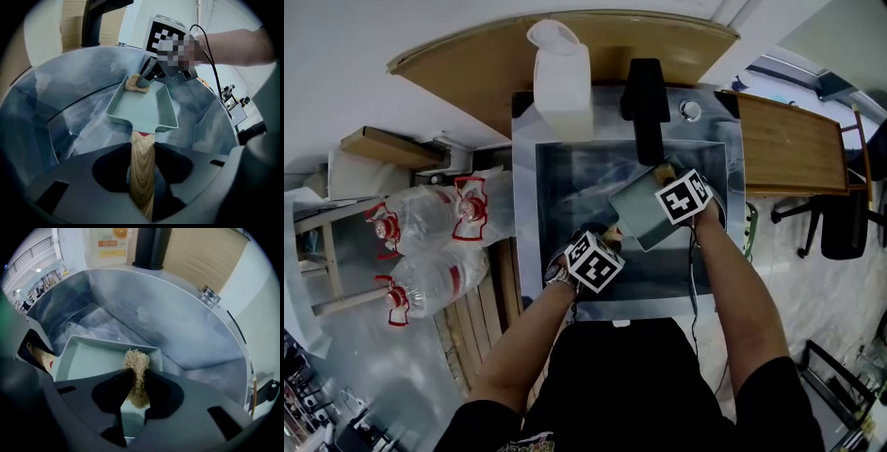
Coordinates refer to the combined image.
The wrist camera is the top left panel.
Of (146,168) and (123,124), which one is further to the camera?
(123,124)

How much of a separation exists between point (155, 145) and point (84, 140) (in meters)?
0.14

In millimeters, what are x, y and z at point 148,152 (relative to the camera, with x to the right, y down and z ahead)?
(11, 61, 88)

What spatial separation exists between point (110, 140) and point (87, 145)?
0.163ft

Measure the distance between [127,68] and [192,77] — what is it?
22.2 cm

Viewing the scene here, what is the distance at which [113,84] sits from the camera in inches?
9.00

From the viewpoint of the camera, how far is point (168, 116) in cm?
18.1

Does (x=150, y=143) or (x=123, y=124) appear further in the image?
(x=123, y=124)

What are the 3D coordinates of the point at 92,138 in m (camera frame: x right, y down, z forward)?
(-0.102, 0.057, 0.112)

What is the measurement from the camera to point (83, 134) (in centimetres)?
10.9

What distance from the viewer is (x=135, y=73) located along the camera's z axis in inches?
7.96

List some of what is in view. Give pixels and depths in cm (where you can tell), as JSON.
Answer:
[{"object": "wooden handle", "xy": [142, 172]}, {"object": "scrubber", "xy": [136, 84], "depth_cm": 20.9}, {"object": "pale green rectangular pan", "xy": [142, 109], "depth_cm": 19.1}]

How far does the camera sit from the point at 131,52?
7.32 inches

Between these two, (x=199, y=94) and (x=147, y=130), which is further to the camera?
(x=199, y=94)

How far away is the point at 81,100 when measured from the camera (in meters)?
0.16

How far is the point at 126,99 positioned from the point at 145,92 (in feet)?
0.25

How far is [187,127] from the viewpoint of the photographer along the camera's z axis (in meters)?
0.18

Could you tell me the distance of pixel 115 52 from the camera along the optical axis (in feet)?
0.47
